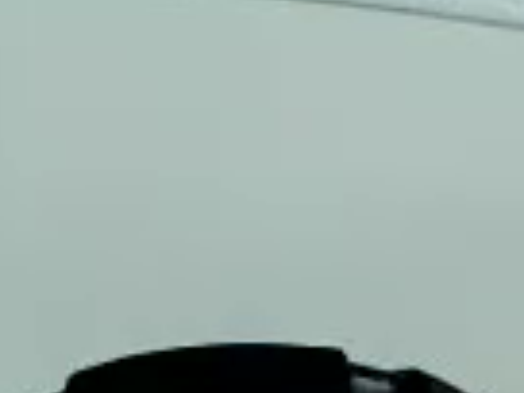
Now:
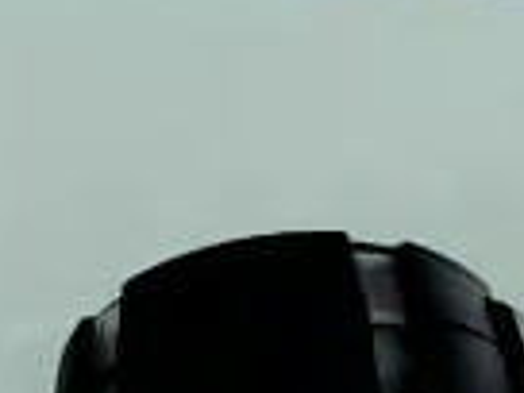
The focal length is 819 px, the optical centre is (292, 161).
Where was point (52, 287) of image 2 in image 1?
[18, 332]
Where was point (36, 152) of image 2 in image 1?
[21, 179]
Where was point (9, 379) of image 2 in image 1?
out of view
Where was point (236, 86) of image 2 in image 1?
[245, 124]
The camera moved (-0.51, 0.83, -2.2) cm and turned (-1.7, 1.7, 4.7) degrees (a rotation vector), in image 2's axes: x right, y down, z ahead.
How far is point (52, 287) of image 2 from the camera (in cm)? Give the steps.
In image 1: (18, 332)
Lens distortion: too large to triangulate
Depth ≈ 21.3 cm
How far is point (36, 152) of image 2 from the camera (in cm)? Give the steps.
In image 1: (21, 179)
Lens distortion: too large to triangulate
Depth ≈ 25.2 cm
